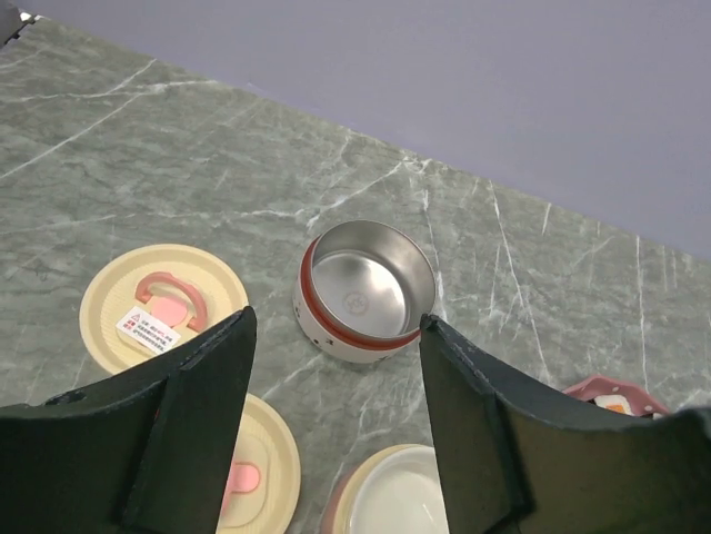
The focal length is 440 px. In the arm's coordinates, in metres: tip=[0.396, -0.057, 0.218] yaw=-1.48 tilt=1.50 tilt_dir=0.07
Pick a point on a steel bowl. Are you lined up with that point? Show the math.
Steel bowl: pixel (373, 286)
Where the gripper would land if lowered straight down: (250, 444)
Offset right in the picture ≈ 0.091 m
Offset up in the picture ≈ 0.148 m
Picture right, in the arm's axes = (cos(yaw), sin(yaw)) = (cos(-1.48), sin(-1.48)) = (0.091, -0.996)
Picture up, in the arm's axes = (-sin(yaw), cos(yaw)) = (0.996, 0.091)
Move = offset right × picture right + offset up × picture up = 0.091 × (0.091, -0.996) + 0.148 × (0.996, 0.091) = (0.156, -0.077) m
Target = tip + move = (0.396, -0.057) + (0.156, -0.077) = (0.552, -0.134) m
Length of the move = √(0.156² + (-0.077)²) = 0.174 m
Lined up (within 0.02 m)? 0.174 ≥ 0.02, so no
